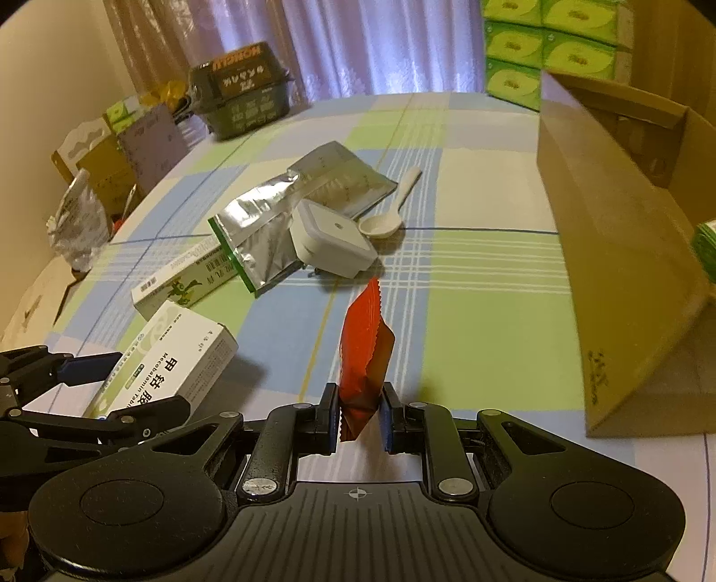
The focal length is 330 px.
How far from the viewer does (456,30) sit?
968 millimetres

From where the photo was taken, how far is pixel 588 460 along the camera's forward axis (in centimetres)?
5.6

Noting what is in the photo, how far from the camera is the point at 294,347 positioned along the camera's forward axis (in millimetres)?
243

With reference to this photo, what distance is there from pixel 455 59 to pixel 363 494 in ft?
5.12

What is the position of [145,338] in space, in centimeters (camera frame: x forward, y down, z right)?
(19.8, 2.0, -14.6)

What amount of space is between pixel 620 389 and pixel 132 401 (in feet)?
0.89

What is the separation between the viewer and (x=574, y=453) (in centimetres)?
6.0

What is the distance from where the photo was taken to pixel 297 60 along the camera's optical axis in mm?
1165

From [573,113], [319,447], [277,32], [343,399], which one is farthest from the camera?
[277,32]

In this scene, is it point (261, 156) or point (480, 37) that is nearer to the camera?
point (261, 156)

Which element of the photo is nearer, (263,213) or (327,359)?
(327,359)

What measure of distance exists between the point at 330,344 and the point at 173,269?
16.5 cm

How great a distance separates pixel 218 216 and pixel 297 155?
228 millimetres

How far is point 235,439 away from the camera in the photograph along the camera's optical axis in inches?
3.09

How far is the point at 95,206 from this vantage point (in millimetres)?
875

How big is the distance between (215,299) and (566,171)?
0.33 m

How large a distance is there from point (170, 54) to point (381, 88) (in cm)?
112.3

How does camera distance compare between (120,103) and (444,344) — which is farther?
(120,103)

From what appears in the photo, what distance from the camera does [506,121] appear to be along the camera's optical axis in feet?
1.44

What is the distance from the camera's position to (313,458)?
0.19 m

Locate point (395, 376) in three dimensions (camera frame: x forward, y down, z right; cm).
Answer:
(21.5, 4.3, 2.6)

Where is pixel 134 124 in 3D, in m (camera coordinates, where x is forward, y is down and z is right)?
(0.887, -0.682, -0.812)

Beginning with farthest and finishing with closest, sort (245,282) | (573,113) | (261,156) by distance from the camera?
1. (261,156)
2. (245,282)
3. (573,113)
